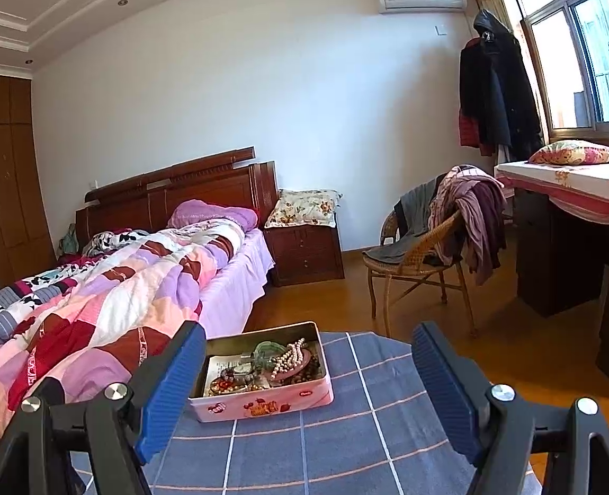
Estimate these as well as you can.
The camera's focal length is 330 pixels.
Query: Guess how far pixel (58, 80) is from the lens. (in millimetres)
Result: Approximately 2479 mm.
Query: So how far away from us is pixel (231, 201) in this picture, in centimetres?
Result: Approximately 242.8 cm.
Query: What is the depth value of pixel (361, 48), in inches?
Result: Approximately 90.2 in.
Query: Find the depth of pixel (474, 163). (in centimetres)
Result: Approximately 243.2 cm.
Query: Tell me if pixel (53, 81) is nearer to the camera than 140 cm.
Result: No.
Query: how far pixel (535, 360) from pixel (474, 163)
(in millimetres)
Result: Approximately 1875 mm.
